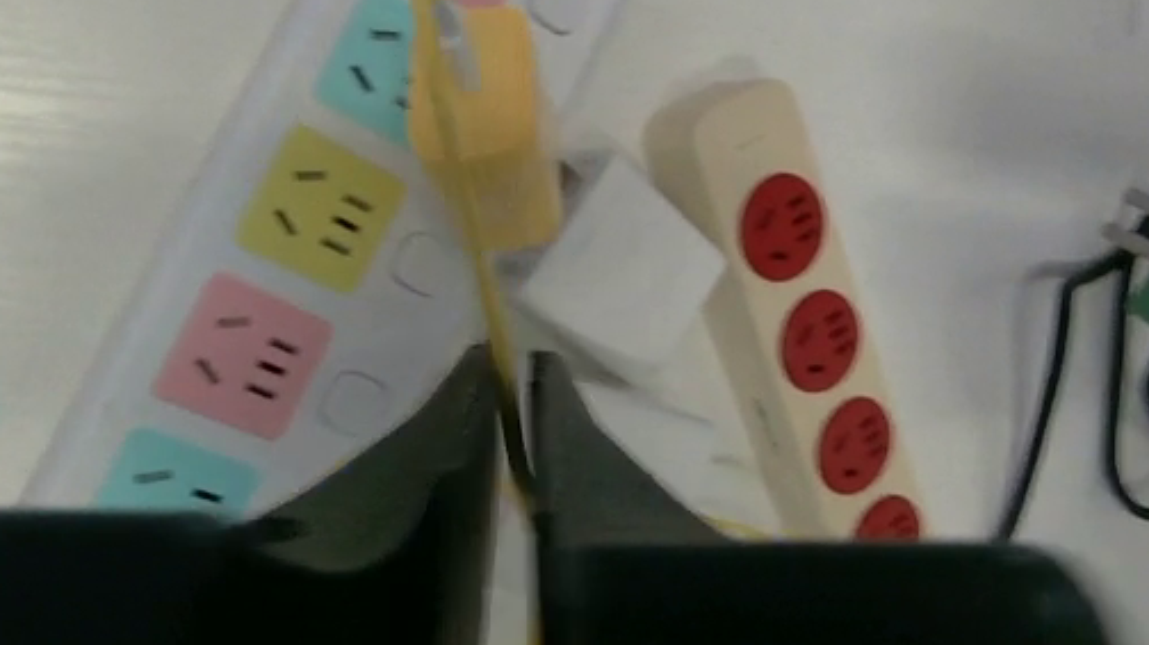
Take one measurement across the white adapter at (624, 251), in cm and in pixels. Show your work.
True size ≈ 5.3 cm
Edge pixels: (565, 338), (662, 197)
Size in pixels = √((662 − 565)² + (338 − 197)²) = 171 px
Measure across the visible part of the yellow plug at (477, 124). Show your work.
True size ≈ 5.7 cm
Edge pixels: (456, 15), (501, 248)
Size in pixels = √((501 − 456)² + (248 − 15)²) = 237 px
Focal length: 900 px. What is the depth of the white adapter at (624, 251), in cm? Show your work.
Distance = focal length × true size / size in pixels = 900 × 5.3 / 171 = 27.9 cm
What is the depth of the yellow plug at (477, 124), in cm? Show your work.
Distance = focal length × true size / size in pixels = 900 × 5.7 / 237 = 21.6 cm
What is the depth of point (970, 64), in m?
0.378
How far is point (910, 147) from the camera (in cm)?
36.6
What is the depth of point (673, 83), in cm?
31.1
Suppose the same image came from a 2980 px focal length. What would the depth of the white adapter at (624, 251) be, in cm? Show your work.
Distance = focal length × true size / size in pixels = 2980 × 5.3 / 171 = 92.4 cm
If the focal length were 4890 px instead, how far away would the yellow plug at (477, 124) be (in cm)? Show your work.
Distance = focal length × true size / size in pixels = 4890 × 5.7 / 237 = 117.6 cm
